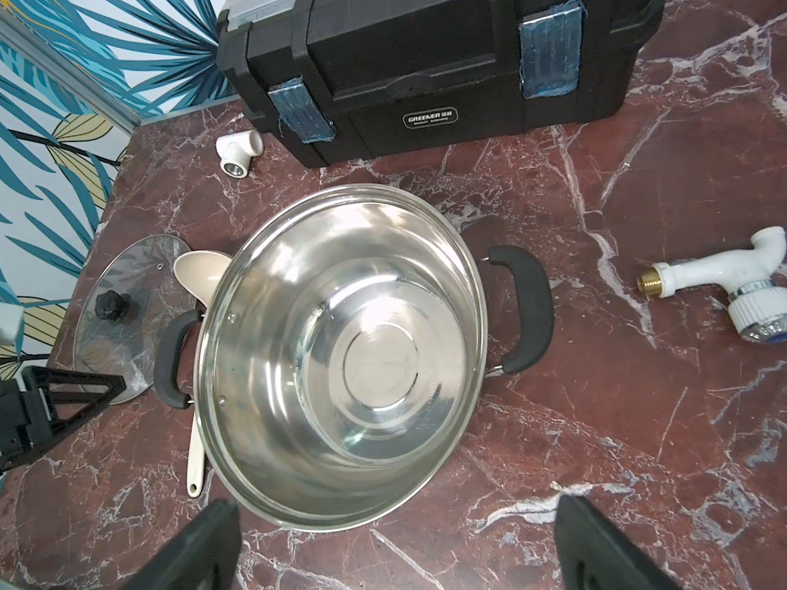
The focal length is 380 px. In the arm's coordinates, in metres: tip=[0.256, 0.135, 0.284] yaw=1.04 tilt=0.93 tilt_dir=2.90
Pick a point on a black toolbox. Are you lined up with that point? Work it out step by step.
Black toolbox: at (412, 55)
Spot straight below the gripper: (506, 490)
Gap right in the picture ≈ -0.034 m
Gap up in the picture ≈ 0.339 m
Picture right, in the arm's axes = (cos(yaw), sin(yaw)) = (cos(1.04), sin(1.04)) = (0.506, 0.862)
Picture up, in the arm's axes = (-sin(yaw), cos(yaw)) = (-0.862, 0.506)
Move = gap right × picture right + gap up × picture up = -0.034 × (0.506, 0.862) + 0.339 × (-0.862, 0.506) = (-0.309, 0.142) m
New position = tip + move = (0.256, 0.135) + (-0.309, 0.142) = (-0.053, 0.277) m
Length of the move = √((-0.309)² + 0.142²) = 0.340 m
Lined up (within 0.02 m)? 0.340 ≥ 0.02, so no
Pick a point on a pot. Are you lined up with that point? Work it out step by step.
Pot: at (340, 353)
Spot straight below the gripper: (506, 490)
Gap right in the picture ≈ -0.167 m
Gap up in the picture ≈ 0.127 m
Picture right, in the arm's axes = (cos(yaw), sin(yaw)) = (cos(1.04), sin(1.04)) = (0.506, 0.862)
Picture up, in the arm's axes = (-sin(yaw), cos(yaw)) = (-0.862, 0.506)
Move = gap right × picture right + gap up × picture up = -0.167 × (0.506, 0.862) + 0.127 × (-0.862, 0.506) = (-0.194, -0.080) m
New position = tip + move = (0.256, 0.135) + (-0.194, -0.080) = (0.062, 0.055) m
Length of the move = √((-0.194)² + (-0.080)²) = 0.210 m
Lined up (within 0.02 m)? 0.210 ≥ 0.02, so no
